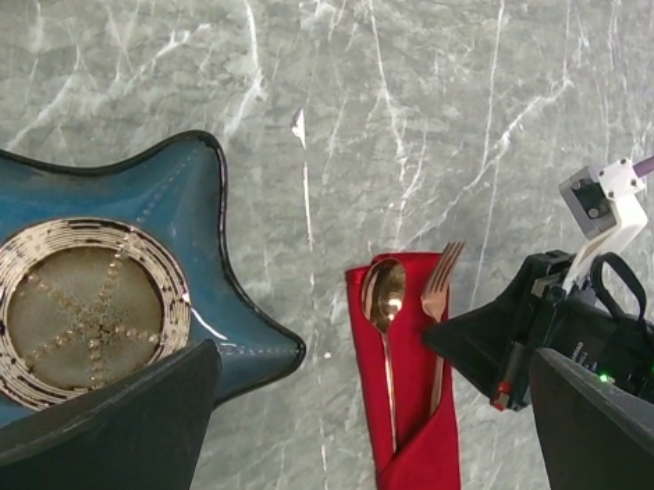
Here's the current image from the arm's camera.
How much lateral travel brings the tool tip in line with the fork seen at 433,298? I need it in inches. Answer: Right 1.4 in.
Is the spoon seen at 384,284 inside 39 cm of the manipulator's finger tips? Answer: Yep.
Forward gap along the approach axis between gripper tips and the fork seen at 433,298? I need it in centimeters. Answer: 18.4 cm.
